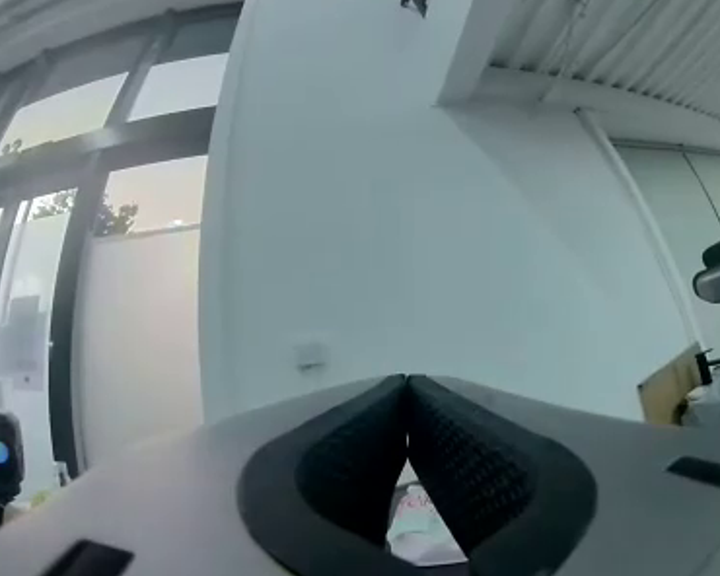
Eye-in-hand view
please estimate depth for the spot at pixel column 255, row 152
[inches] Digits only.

51.9

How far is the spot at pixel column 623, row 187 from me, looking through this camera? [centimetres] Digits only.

146.8

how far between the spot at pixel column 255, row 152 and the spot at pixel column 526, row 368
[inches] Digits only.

62.6

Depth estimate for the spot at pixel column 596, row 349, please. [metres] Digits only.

1.161

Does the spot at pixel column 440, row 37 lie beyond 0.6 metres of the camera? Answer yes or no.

yes

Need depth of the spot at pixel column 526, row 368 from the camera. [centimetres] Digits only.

112.8

